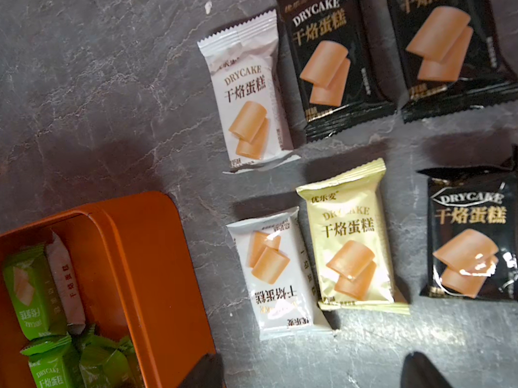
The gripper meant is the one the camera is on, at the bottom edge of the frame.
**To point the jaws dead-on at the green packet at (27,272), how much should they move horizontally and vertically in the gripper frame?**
23.9 cm left, 9.4 cm down

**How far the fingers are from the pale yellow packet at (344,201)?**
roughly 10.6 cm

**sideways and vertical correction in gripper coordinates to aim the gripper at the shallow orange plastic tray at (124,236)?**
12.2 cm left, 3.4 cm down

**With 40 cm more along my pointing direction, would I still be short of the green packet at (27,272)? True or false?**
false

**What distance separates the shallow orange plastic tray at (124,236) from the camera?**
roughly 21.5 cm

